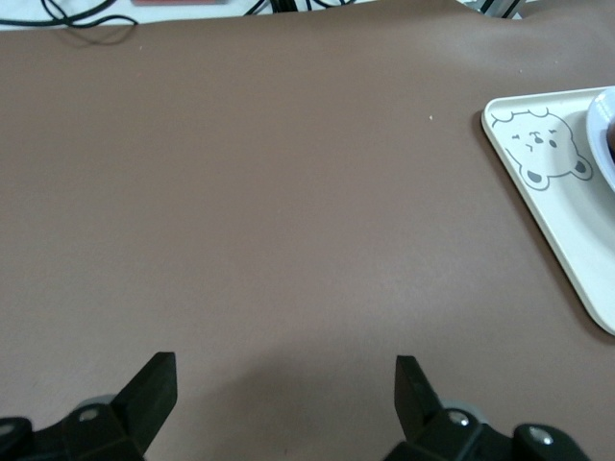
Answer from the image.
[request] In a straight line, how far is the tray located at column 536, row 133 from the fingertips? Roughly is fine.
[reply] 41 cm
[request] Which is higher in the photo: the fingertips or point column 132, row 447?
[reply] the fingertips
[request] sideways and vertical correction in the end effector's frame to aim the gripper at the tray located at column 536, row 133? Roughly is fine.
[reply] right 27 cm, up 15 cm
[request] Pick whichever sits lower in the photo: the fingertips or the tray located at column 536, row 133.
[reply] the fingertips
